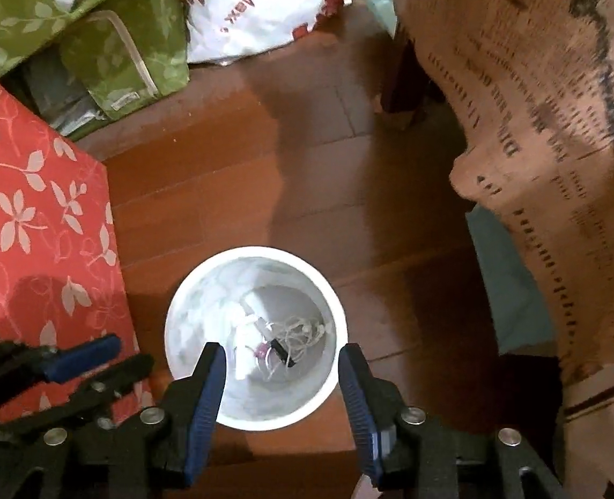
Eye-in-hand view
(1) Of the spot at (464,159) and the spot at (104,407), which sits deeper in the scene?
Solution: The spot at (464,159), it's more distant.
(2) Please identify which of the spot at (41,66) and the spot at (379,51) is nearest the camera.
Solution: That would be the spot at (41,66).
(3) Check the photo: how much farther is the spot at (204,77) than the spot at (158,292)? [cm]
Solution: Looks like 9.6 cm.
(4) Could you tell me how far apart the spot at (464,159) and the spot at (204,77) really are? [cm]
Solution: 60.5 cm or so.
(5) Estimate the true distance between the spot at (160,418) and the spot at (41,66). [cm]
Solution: The distance is about 71.9 cm.
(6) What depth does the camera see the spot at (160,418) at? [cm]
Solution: Looks like 6.8 cm.
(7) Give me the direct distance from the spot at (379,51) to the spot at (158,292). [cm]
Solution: My estimate is 65.6 cm.
